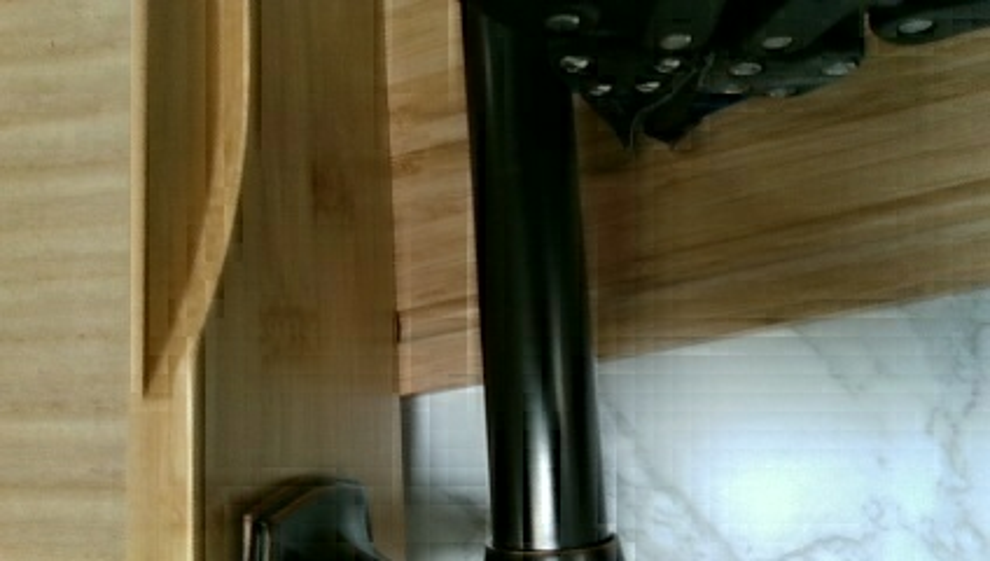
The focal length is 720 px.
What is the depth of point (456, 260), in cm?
20.6
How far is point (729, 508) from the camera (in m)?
0.19
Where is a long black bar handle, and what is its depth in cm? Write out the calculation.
Position in the image: (545, 447)
Edges: (479, 283), (584, 278)
Size in pixels = sqrt((584 - 479)^2 + (283 - 278)^2) = 105 px
Real size: about 2.0 cm
Distance from the camera = focal length * real size / size in pixels = 720 * 2.0 / 105 = 13.7 cm
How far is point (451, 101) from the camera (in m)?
0.21
